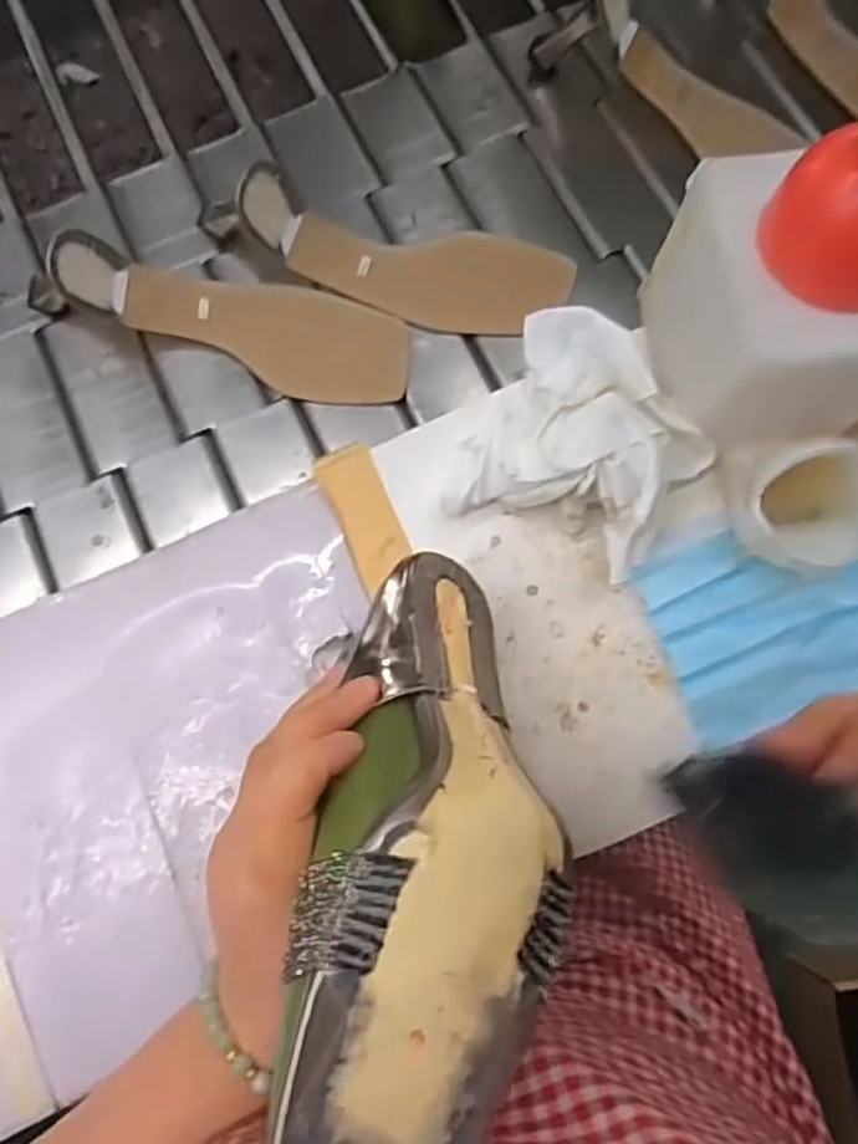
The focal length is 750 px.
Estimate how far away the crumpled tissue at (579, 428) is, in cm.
41.3
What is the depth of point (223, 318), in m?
0.475
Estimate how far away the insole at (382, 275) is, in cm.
50.4
